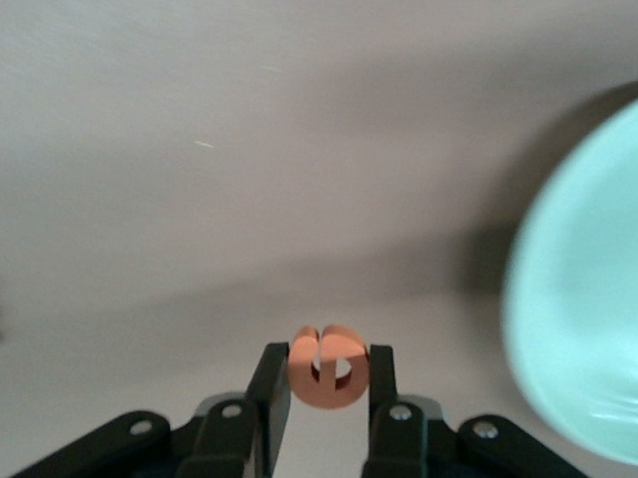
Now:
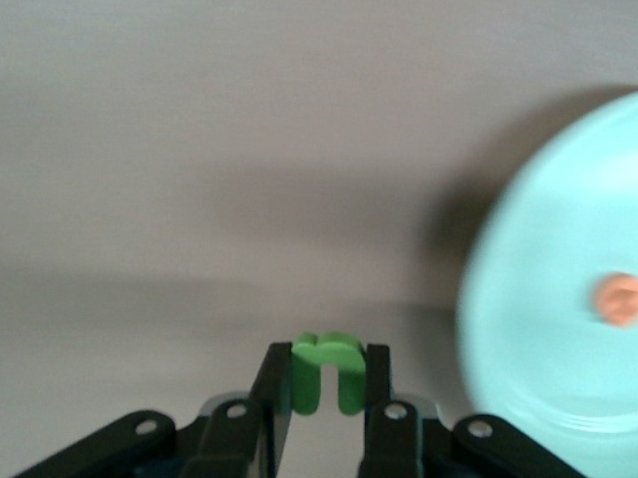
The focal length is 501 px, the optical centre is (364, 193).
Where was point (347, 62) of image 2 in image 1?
[319, 181]
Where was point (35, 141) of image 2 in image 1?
[112, 330]
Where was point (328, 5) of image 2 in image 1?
[282, 142]
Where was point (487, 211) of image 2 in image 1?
[500, 255]
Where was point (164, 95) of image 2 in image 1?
[186, 264]
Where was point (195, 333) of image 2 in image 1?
[288, 426]
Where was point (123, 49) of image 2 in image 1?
[141, 242]
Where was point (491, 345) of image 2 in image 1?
[545, 372]
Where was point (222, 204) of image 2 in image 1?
[266, 327]
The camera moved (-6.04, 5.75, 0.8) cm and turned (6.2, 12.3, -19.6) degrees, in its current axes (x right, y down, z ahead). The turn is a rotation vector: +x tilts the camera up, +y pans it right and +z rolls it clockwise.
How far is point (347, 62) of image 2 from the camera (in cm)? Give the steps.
Same point in image 1: (319, 181)
Lens distortion: small
With the camera's turn undone = (319, 181) rotated by (-6.2, -12.3, 19.6) degrees = (206, 201)
Shift in x = 206 - 347 = -141 px
Pixels from centre = 206 - 364 = -158 px
Depth = (focal length * move right - pixels from centre * move ahead) / shift = (501 * (-6.04) - (-158) * 0.8) / (-141) = (-3026.04 - (-126.4)) / (-141) = -2899.64 / (-141) = 20.6 cm
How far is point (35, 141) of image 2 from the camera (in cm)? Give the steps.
Same point in image 1: (112, 330)
Lens distortion: small
With the camera's turn undone = (112, 330) rotated by (-6.2, -12.3, 19.6) degrees = (-101, 284)
Shift in y = 284 - 141 = 143 px
Pixels from centre = 284 - 193 = 91 px
Depth = (focal length * move down - pixels from centre * move ahead) / shift = (501 * 5.75 - 91 * 0.8) / 143 = (2880.75 - 72.8) / 143 = 2807.95 / 143 = 19.6 cm
